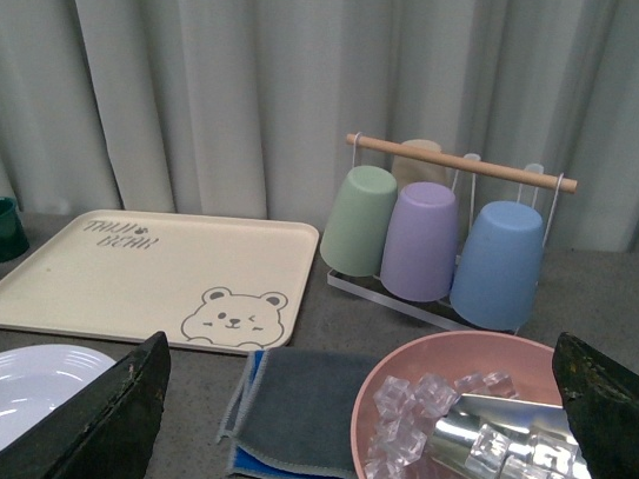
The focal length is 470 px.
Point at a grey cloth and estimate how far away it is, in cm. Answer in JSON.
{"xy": [287, 416], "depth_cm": 40.9}
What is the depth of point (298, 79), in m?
0.608
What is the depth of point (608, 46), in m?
0.585
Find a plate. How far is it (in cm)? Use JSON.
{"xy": [217, 281], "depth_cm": 60.6}
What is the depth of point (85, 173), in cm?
71.4
